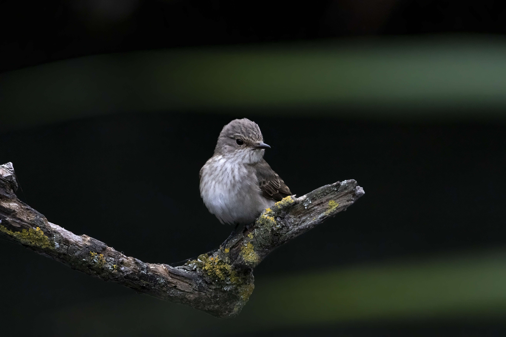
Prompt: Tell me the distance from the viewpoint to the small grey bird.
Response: 34.2 centimeters.

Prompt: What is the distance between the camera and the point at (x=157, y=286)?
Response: 30.2 centimeters.

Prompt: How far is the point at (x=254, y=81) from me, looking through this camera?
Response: 45.8 centimeters.

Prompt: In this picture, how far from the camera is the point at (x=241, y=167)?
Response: 34.8 centimeters.

